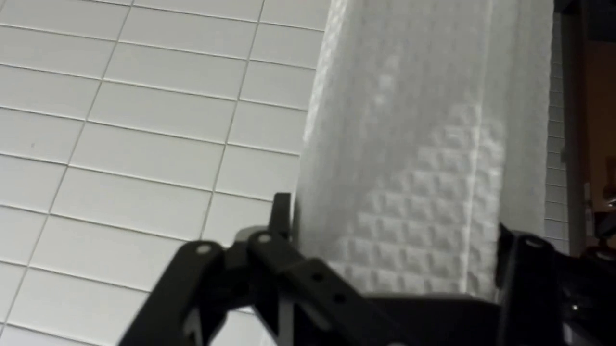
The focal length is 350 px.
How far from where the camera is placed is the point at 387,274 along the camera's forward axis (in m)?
0.135

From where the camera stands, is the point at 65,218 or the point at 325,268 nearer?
the point at 325,268

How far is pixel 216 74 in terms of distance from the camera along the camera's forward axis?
0.566 metres

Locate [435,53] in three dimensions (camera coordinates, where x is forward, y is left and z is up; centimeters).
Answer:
(15.7, -5.6, 5.3)

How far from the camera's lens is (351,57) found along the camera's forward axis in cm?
15.6

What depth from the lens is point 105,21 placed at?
24.66 inches

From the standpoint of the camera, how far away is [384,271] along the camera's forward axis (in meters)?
0.135

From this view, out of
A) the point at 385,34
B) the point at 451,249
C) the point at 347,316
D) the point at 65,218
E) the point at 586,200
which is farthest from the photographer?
the point at 586,200

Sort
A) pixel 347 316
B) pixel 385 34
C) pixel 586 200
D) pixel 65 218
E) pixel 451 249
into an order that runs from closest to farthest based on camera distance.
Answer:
pixel 347 316 → pixel 451 249 → pixel 385 34 → pixel 65 218 → pixel 586 200

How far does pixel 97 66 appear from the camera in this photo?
58.3 cm

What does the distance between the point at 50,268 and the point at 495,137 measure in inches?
21.38

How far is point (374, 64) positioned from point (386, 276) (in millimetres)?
90

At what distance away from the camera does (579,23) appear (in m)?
1.660

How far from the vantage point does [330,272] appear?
93 millimetres

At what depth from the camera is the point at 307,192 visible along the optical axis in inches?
5.73

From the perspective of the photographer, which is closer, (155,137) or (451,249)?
(451,249)

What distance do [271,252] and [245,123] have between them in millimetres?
442

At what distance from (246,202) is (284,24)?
1.032 ft

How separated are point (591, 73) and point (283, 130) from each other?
1.692m

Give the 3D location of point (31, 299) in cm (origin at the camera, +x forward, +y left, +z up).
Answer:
(45.2, 35.4, -16.2)

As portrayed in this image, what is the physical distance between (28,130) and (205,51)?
294mm

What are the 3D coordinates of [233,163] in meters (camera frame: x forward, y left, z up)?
(0.510, 0.108, 0.015)
